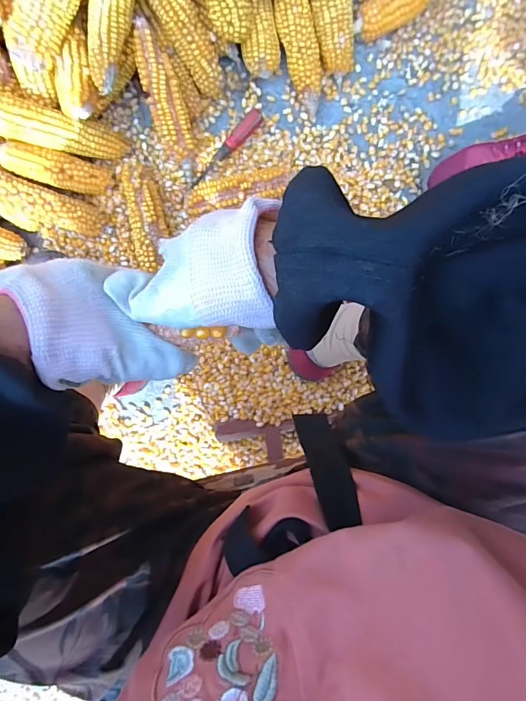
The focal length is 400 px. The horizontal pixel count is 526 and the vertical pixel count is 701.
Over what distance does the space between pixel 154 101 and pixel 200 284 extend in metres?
0.424

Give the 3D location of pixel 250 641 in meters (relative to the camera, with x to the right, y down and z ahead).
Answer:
(-0.006, 0.144, 0.196)

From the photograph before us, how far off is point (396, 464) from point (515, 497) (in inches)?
3.08

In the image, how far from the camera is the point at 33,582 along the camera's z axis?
0.243 m

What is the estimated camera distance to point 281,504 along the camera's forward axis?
0.276 meters

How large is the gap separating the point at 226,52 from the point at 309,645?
657mm

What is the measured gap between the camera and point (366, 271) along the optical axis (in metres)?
0.141

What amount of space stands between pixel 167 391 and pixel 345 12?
0.572 metres

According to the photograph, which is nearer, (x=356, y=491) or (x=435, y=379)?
(x=435, y=379)

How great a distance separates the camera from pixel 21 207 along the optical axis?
526mm

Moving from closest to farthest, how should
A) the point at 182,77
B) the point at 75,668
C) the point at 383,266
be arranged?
the point at 383,266 → the point at 75,668 → the point at 182,77

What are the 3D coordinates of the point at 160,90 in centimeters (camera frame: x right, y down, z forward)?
(-13.0, -33.0, 50.4)

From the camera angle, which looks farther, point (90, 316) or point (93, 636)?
point (93, 636)

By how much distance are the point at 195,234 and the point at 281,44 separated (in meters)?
0.467

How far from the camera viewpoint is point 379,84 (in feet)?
1.843

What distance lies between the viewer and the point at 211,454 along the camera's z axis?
637 millimetres

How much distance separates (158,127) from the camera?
0.528m

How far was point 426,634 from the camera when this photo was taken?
165mm

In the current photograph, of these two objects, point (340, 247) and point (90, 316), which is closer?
point (340, 247)

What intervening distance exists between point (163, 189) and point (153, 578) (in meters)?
0.502

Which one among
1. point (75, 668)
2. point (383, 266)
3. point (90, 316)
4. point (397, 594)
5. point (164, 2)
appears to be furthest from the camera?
point (164, 2)

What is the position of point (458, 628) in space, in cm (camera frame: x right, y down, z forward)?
(7.8, 11.1, 15.8)

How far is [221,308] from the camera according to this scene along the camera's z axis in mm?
212
